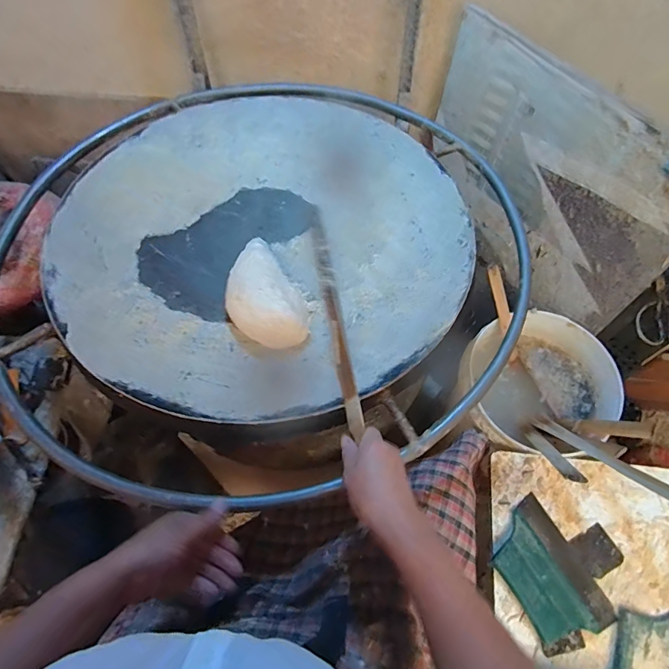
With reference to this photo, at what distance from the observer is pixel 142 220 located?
681mm

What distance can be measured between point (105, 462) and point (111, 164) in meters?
0.91

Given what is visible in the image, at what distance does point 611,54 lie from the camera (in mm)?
879

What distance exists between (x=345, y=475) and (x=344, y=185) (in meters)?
0.48

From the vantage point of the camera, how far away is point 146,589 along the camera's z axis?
0.42 m

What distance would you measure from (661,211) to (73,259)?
93.9cm

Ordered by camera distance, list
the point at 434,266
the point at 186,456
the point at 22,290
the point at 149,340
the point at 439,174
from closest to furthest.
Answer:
1. the point at 149,340
2. the point at 434,266
3. the point at 439,174
4. the point at 22,290
5. the point at 186,456

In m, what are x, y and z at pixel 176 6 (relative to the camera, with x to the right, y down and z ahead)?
(-0.282, -0.597, 0.835)

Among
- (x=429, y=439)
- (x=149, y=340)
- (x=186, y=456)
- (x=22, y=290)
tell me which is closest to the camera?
(x=429, y=439)

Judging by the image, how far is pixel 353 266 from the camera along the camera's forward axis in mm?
629

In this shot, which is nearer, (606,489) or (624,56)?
(606,489)

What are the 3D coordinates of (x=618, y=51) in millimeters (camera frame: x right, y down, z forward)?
(605, -598, 873)

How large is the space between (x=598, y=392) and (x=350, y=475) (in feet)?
2.00

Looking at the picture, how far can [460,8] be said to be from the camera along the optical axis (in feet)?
2.77

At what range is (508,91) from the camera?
0.82 meters

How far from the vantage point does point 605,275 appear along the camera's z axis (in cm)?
80.7

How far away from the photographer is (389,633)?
479 millimetres

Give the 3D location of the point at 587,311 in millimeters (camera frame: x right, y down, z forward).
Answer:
(550, -50, 862)

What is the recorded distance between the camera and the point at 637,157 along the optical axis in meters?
0.69

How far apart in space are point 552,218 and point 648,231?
185mm

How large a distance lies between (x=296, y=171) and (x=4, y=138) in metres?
0.92

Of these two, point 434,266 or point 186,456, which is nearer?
point 434,266

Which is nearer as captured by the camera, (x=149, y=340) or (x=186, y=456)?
(x=149, y=340)
